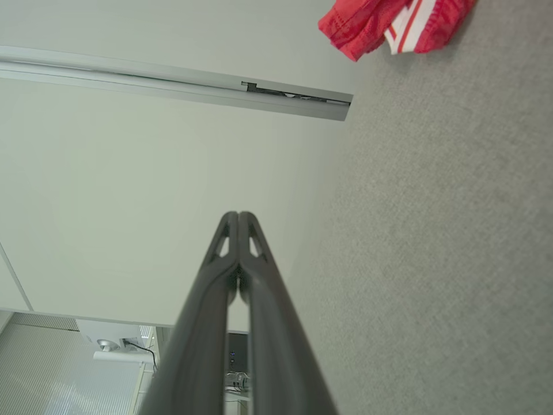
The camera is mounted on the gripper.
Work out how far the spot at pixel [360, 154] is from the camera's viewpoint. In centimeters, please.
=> 33.3 centimeters.
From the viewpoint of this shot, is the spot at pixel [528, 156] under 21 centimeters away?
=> Yes.
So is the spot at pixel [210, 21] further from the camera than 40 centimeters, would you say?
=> Yes.
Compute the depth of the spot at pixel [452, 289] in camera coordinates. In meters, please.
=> 0.188 meters.
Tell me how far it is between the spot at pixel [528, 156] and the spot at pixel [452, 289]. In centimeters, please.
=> 8.7 centimeters.
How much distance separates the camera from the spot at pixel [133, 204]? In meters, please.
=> 0.800 meters.
